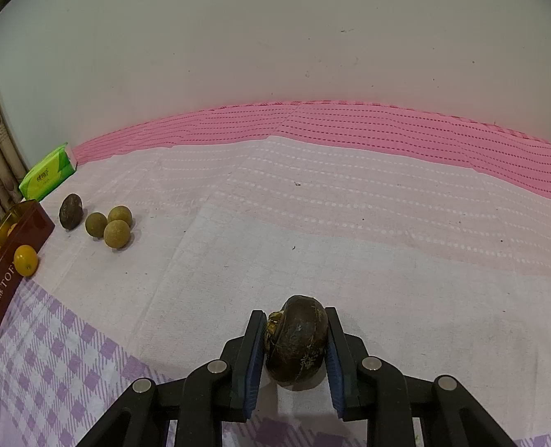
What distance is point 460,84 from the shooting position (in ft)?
0.859

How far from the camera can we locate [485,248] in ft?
0.443

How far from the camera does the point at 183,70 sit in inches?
15.14

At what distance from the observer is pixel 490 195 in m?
0.174

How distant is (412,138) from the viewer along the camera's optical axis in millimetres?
252

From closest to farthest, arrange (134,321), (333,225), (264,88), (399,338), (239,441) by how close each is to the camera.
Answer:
1. (239,441)
2. (399,338)
3. (134,321)
4. (333,225)
5. (264,88)

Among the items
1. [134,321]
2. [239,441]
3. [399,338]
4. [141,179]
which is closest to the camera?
[239,441]

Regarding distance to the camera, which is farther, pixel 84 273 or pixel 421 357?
pixel 84 273

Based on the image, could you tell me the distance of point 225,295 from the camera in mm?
139

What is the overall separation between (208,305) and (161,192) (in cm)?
14.9

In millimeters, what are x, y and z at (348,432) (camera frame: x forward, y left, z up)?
(78, -30, -88)

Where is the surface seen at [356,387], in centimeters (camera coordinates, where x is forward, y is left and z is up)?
(6.2, -2.4, -4.9)

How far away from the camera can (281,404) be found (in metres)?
0.092

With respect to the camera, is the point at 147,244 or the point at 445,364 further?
the point at 147,244

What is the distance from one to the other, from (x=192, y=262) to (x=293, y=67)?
0.336 m

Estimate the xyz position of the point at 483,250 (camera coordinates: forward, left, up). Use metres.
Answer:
(0.134, -0.145, -0.014)

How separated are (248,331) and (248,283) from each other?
5.1 centimetres

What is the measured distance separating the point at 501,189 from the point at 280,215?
0.226 metres

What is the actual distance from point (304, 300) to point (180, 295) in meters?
0.083

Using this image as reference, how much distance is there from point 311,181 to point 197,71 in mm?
343

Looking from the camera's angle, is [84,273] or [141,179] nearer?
[84,273]

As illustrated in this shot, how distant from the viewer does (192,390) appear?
0.199 ft

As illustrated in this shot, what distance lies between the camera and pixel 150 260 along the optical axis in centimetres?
16.9
